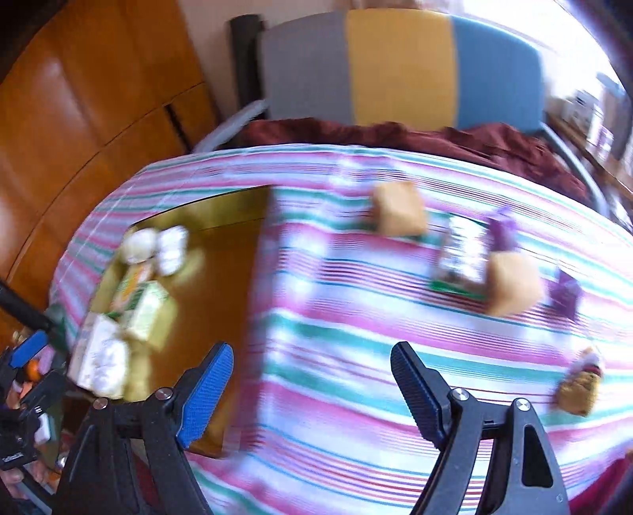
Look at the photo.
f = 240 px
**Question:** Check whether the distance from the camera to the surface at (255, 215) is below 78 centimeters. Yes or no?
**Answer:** Yes.

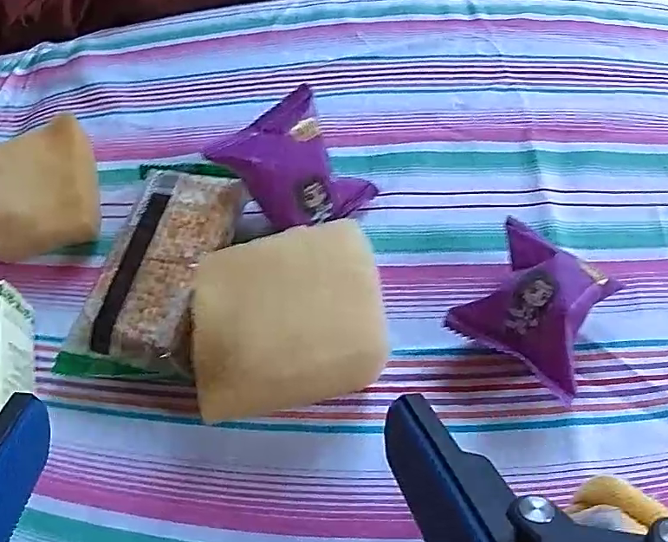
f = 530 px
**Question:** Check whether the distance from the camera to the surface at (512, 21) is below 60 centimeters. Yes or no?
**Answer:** Yes.

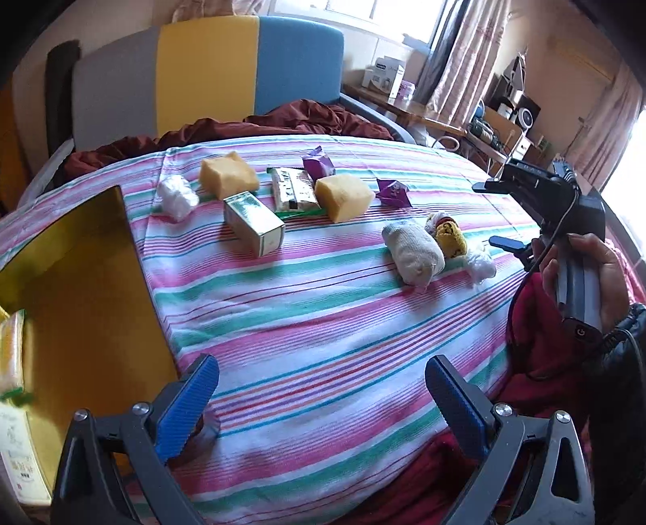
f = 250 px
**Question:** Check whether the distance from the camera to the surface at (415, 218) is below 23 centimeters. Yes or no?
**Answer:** No.

